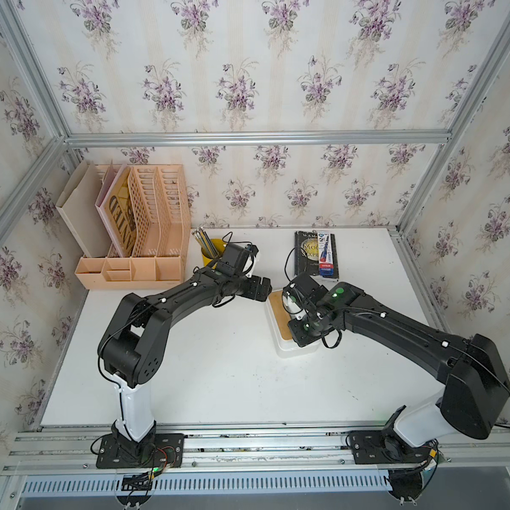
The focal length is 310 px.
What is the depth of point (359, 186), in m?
1.146
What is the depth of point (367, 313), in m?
0.535
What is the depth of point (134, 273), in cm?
104.3
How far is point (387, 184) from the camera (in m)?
1.134
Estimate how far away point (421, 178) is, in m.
1.098
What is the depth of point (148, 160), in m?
1.056
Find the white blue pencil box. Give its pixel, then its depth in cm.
(325, 242), 114.3 cm
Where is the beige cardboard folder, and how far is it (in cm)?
(76, 202), 87.3 cm
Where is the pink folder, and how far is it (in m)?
(113, 173), 1.037 m
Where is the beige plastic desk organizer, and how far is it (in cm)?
(148, 206), 117.0 cm
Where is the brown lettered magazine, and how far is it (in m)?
(118, 201), 0.954 m
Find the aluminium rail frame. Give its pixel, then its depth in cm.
(478, 467), 76.3 cm
